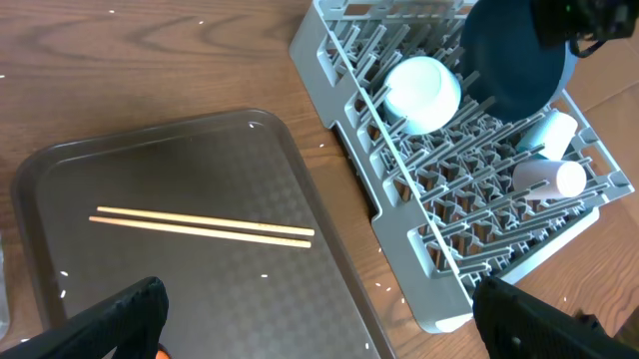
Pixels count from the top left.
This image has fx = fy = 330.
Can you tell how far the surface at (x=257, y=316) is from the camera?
~0.354 metres
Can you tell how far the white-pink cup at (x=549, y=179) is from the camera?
~0.515 metres
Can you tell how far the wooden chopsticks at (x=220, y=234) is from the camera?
~0.373 metres
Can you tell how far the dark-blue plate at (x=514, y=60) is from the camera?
~0.429 metres
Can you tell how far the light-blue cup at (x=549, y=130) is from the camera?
~0.571 metres
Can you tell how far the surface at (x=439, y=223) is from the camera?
~0.490 metres
